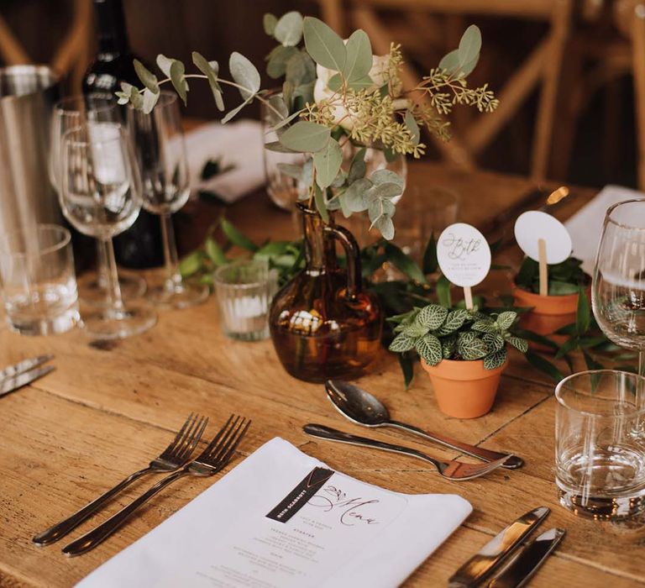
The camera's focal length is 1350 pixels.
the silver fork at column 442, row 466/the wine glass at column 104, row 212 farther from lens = the wine glass
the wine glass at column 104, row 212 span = 20 centimeters
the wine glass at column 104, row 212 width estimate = 7 centimeters
